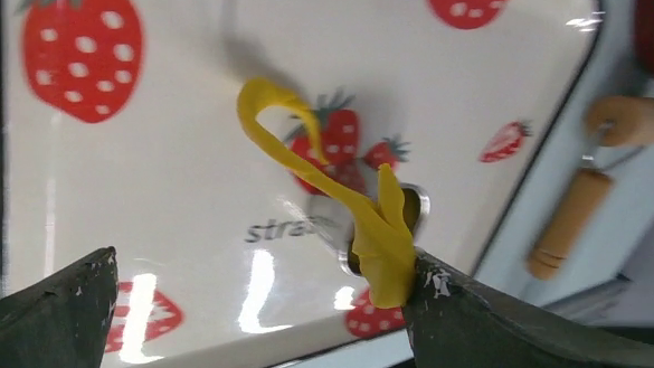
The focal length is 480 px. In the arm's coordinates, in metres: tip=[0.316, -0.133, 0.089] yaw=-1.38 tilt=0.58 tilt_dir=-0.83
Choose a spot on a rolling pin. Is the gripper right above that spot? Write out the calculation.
Rolling pin: pixel (641, 122)
Going straight down, the gripper lands at: (167, 152)
Error right in the image ≈ 0.360 m
Error up in the image ≈ -0.054 m (measured in the arm's xy plane; from this camera angle, the point appears above the landing spot)
Image right, in the arm's axes = (cos(yaw), sin(yaw)) = (cos(-1.38), sin(-1.38)) = (0.190, -0.982)
Image up, in the arm's axes = (-sin(yaw), cos(yaw)) = (0.982, 0.190)
Move = error right × image right + error up × image up = 0.360 × (0.190, -0.982) + (-0.054) × (0.982, 0.190) = (0.015, -0.364) m
Target = tip + move = (0.316, -0.133) + (0.015, -0.364) = (0.331, -0.497) m
Length of the move = √(0.015² + (-0.364)²) = 0.364 m
Lined up (within 0.02 m)? 0.364 ≥ 0.02, so no
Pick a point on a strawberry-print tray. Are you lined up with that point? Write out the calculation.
Strawberry-print tray: pixel (429, 39)
Going straight down, the gripper lands at: (167, 152)
Error right in the image ≈ 0.149 m
Error up in the image ≈ 0.027 m
Image right, in the arm's axes = (cos(yaw), sin(yaw)) = (cos(-1.38), sin(-1.38)) = (0.190, -0.982)
Image up, in the arm's axes = (-sin(yaw), cos(yaw)) = (0.982, 0.190)
Move = error right × image right + error up × image up = 0.149 × (0.190, -0.982) + 0.027 × (0.982, 0.190) = (0.055, -0.141) m
Target = tip + move = (0.316, -0.133) + (0.055, -0.141) = (0.371, -0.274) m
Length of the move = √(0.055² + (-0.141)²) = 0.151 m
Lined up (within 0.02 m)? 0.151 ≥ 0.02, so no
